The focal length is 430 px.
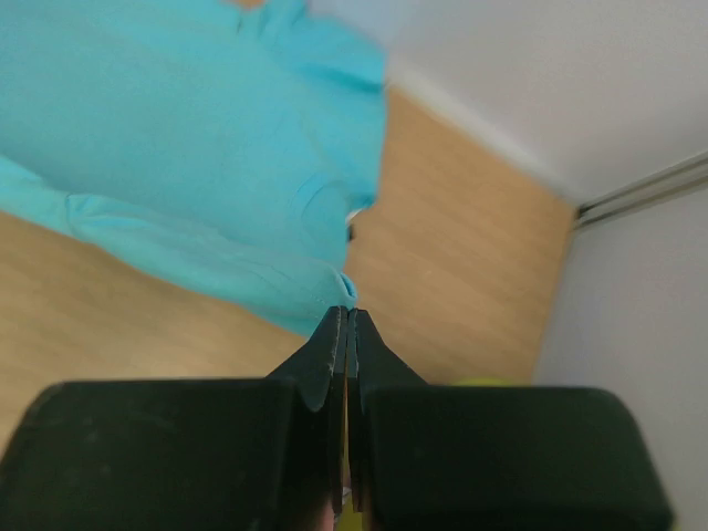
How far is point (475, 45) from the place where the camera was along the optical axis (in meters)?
0.509

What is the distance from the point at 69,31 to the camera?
447 mm

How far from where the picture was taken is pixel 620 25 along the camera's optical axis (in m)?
0.430

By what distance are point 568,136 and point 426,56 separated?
0.702ft

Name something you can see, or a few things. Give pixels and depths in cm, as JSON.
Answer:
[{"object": "shirt", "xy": [188, 144], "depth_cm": 46.5}]

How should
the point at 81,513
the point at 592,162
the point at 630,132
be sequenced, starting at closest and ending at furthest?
the point at 81,513 < the point at 630,132 < the point at 592,162

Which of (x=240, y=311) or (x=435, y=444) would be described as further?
(x=240, y=311)

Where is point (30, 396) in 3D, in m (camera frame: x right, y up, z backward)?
(-0.284, -0.115, -0.374)

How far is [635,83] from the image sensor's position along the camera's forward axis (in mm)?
472

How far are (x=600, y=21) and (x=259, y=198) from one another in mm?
396

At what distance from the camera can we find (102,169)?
0.428 metres

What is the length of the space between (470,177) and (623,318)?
27.0cm

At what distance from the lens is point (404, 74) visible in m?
0.583

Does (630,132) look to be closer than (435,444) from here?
No

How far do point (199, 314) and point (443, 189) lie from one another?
35.9cm

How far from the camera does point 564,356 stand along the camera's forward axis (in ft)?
1.880

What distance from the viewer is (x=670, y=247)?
0.513 metres

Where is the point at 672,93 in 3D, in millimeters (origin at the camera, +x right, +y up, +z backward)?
(344, 186, -465)
